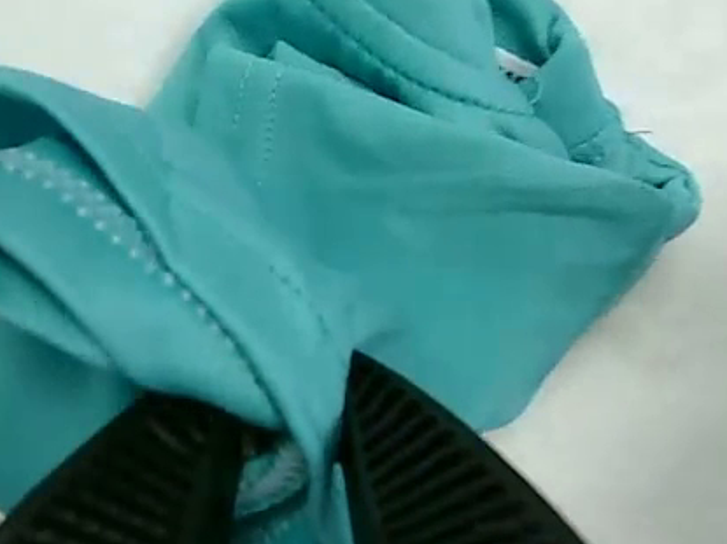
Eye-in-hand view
From the camera's point of view, which is nearer: point (643, 418) or point (25, 298)?
Of point (643, 418) and point (25, 298), nearest the camera position is point (25, 298).
In this picture, how far from the camera is point (344, 55)? Use mm.
Looking through the camera, point (344, 55) is about 172 mm away.
Tell me the distance from the viewpoint to point (712, 72). Use mm.
Along the camera's viewing axis, point (712, 72) is 189 mm out.
Estimate the camera's range to point (715, 119). Use mm.
Point (715, 119) has a depth from the camera of 191 mm.
Tell me the distance between point (25, 298) and point (167, 51). Use mm.
The direct distance between point (25, 298) and point (167, 51) works out to 103 mm.
Determine whether point (167, 51) is positioned at a distance of less than 330 mm from the camera. True or false?
True
depth of point (642, 140)
Use mm.
The z-distance from the camera to point (642, 140) is 191 mm.
